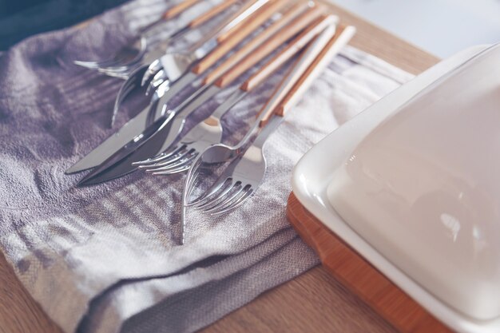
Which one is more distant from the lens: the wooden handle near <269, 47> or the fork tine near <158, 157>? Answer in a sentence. Of the wooden handle near <269, 47> and the fork tine near <158, 157>, the one sitting further away is the wooden handle.
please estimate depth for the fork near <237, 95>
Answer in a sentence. By my estimate, the fork near <237, 95> is 58.6 centimetres from the camera.
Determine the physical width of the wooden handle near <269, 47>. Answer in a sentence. The real width of the wooden handle near <269, 47> is roughly 1.2 centimetres.
